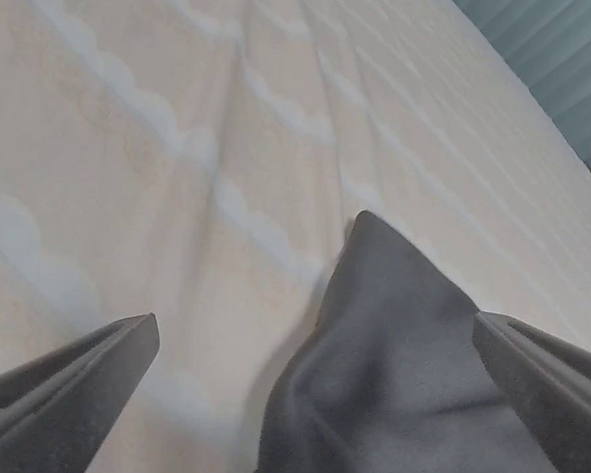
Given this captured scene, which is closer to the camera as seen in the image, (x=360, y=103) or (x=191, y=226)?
(x=191, y=226)

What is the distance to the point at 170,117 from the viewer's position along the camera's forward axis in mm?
145

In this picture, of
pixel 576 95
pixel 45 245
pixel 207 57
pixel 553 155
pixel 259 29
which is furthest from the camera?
pixel 576 95

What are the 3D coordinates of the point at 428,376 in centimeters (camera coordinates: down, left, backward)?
(6.7, -6.0, -15.2)

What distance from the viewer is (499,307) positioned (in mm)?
260

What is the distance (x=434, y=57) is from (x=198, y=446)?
1.691ft

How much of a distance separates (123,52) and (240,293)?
0.126 meters

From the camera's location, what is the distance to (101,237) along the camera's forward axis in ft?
0.378

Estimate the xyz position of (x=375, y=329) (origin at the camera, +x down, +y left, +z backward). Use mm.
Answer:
(41, -34, -149)

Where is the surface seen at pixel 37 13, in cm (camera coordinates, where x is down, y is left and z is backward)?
(-9.7, 12.5, -11.7)

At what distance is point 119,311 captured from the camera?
111mm

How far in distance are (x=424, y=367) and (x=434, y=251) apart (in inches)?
4.05

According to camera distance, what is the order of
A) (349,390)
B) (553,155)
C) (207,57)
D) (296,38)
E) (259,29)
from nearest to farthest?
(349,390)
(207,57)
(259,29)
(296,38)
(553,155)

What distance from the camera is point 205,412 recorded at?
0.117m

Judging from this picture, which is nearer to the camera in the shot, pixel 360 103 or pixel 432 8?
pixel 360 103

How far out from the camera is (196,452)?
0.360 feet

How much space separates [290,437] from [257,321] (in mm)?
46

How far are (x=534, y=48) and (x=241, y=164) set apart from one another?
1659mm

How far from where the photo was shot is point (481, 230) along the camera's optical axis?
29.1cm

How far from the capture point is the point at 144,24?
5.98 inches

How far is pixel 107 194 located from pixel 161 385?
7.0 centimetres

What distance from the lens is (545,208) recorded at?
45.7cm

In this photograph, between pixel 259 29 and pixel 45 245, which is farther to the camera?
pixel 259 29
